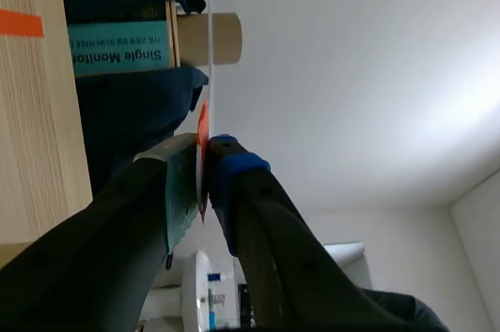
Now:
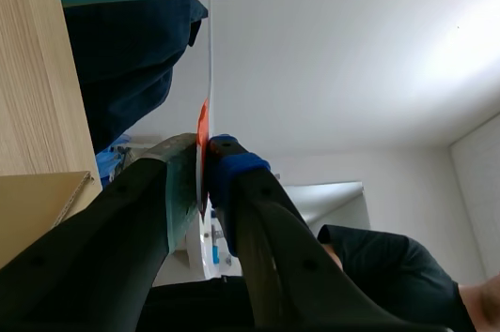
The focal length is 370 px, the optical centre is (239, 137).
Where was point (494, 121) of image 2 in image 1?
[491, 180]
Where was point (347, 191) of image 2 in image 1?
[347, 253]
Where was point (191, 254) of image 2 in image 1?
[186, 321]
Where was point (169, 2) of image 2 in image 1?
[173, 71]
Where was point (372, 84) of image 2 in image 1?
[368, 145]
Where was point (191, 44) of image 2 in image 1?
[192, 109]
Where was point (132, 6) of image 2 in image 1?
[138, 76]
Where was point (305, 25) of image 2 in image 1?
[301, 89]
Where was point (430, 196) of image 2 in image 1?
[434, 258]
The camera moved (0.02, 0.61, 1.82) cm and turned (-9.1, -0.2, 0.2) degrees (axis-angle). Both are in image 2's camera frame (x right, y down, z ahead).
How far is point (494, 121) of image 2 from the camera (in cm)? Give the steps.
In image 1: (491, 180)
Lens distortion: small
With the camera's turn undone = (491, 180) rotated by (9.1, 0.2, -0.2) degrees = (492, 120)
Parallax in x = 492 - 494 = -2 px, too small to triangulate
Estimated depth ≈ 202.4 cm
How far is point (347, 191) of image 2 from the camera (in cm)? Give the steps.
In image 1: (347, 253)
Lens distortion: small
With the camera's turn undone = (347, 253) rotated by (9.1, 0.2, -0.2) degrees = (345, 191)
Parallax in x = 345 - 347 = -2 px, too small to triangulate
Estimated depth ≈ 255.0 cm
